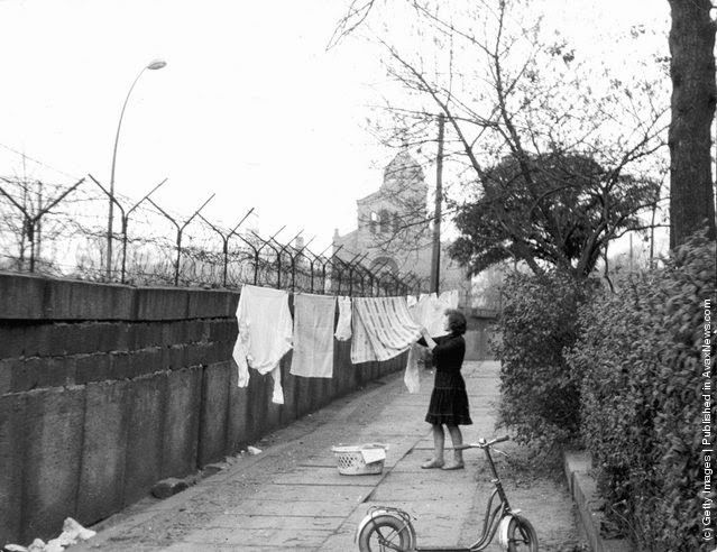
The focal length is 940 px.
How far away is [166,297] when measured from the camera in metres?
8.84

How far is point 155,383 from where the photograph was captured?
855 cm

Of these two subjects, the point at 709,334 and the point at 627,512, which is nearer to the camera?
the point at 709,334

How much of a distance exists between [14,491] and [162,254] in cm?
336

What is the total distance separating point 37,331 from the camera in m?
6.49

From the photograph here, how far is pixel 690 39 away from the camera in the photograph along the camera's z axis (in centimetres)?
813

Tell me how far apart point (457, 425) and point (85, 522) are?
156 inches

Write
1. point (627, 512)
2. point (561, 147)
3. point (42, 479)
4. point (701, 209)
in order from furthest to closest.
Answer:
point (561, 147) > point (701, 209) > point (42, 479) > point (627, 512)

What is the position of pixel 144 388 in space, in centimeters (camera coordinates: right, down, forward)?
(-190, 100, 829)

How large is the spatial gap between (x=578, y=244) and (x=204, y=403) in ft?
29.2

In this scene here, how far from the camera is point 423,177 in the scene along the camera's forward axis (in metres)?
14.3

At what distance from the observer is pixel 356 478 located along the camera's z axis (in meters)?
9.32

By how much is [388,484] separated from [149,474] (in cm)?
226

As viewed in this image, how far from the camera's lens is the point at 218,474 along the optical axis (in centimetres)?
975

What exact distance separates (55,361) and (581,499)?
155 inches

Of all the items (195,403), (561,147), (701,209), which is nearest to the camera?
(701,209)

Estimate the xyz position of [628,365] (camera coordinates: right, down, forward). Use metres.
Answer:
(1.35, 0.45, 4.70)

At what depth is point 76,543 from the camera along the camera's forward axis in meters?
6.77

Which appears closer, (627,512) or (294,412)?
(627,512)

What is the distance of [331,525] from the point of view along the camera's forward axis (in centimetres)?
732

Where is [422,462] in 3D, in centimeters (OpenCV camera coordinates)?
(70, 205, 1026)

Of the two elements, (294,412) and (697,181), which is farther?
(294,412)

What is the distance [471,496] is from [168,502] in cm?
269
